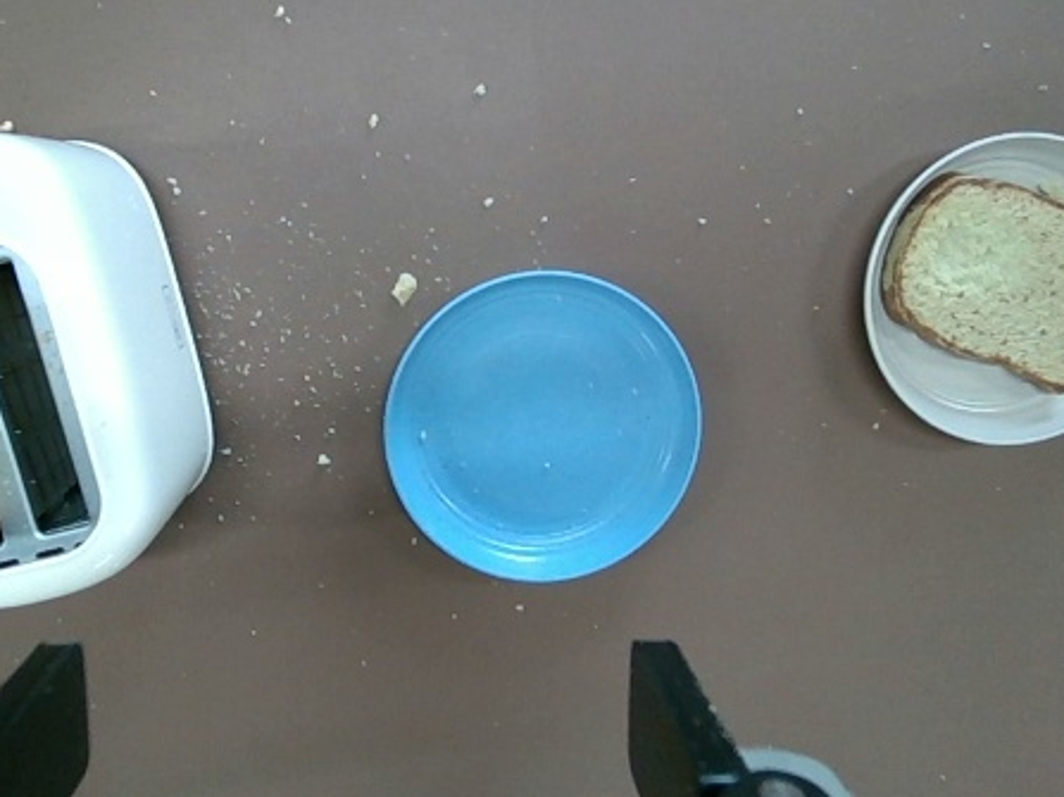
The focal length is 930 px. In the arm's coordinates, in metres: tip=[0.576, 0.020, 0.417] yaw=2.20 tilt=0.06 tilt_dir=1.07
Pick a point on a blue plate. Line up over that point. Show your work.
Blue plate: pixel (541, 408)
Spot straight below the gripper: (386, 317)
Gap right in the picture ≈ 0.097 m
Gap up in the picture ≈ -0.059 m
Picture right, in the arm's axes = (cos(yaw), sin(yaw)) = (cos(2.20), sin(2.20)) = (-0.589, 0.808)
Picture up, in the arm's axes = (-sin(yaw), cos(yaw)) = (-0.808, -0.589)
Move = gap right × picture right + gap up × picture up = 0.097 × (-0.589, 0.808) + (-0.059) × (-0.808, -0.589) = (-0.009, 0.113) m
Goal = tip + move = (0.576, 0.020) + (-0.009, 0.113) = (0.567, 0.133) m
Distance to move = √((-0.009)² + 0.113²) = 0.113 m
Lined up already (within 0.02 m)? 0.113 ≥ 0.02, so no
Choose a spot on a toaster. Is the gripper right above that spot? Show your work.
Toaster: pixel (27, 241)
Spot straight below the gripper: (386, 317)
Gap right in the picture ≈ -0.157 m
Gap up in the picture ≈ 0.063 m
Picture right, in the arm's axes = (cos(yaw), sin(yaw)) = (cos(2.20), sin(2.20)) = (-0.589, 0.808)
Picture up, in the arm's axes = (-sin(yaw), cos(yaw)) = (-0.808, -0.589)
Move = gap right × picture right + gap up × picture up = -0.157 × (-0.589, 0.808) + 0.063 × (-0.808, -0.589) = (0.042, -0.164) m
Goal = tip + move = (0.576, 0.020) + (0.042, -0.164) = (0.618, -0.144) m
Distance to move = √(0.042² + (-0.164)²) = 0.169 m
Lined up (within 0.02 m)? 0.169 ≥ 0.02, so no
